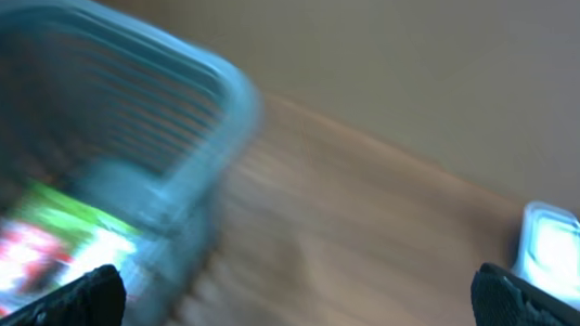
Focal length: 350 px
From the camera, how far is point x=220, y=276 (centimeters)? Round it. 49
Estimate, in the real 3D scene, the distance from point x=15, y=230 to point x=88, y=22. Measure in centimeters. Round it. 27
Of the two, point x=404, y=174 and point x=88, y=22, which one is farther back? point x=404, y=174
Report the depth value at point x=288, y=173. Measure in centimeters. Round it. 60
